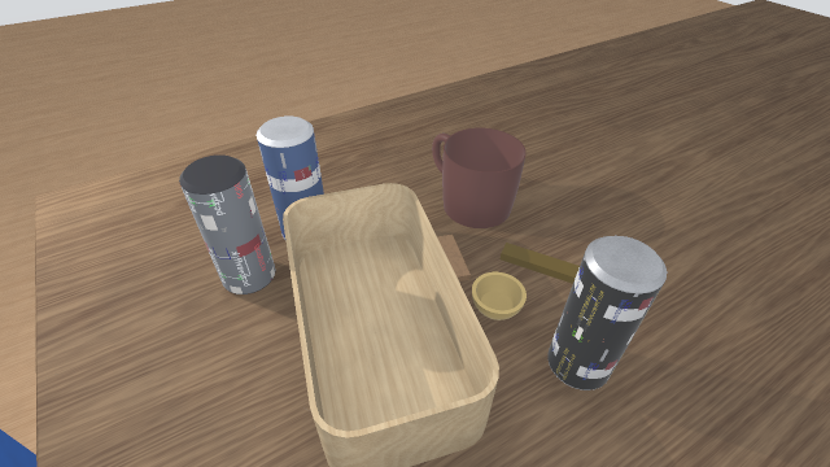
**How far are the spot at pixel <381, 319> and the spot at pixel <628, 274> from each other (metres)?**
0.222 m

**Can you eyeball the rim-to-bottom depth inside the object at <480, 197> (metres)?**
0.076 m

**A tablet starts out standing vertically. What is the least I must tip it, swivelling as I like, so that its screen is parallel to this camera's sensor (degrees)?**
43°

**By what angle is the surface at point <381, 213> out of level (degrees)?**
90°

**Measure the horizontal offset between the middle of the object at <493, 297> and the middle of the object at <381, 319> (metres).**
0.117 m

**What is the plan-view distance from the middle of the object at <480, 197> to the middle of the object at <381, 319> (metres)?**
0.214 m

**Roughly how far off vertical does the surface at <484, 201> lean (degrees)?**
3°

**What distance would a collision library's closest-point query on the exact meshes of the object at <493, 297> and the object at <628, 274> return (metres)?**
0.038 m

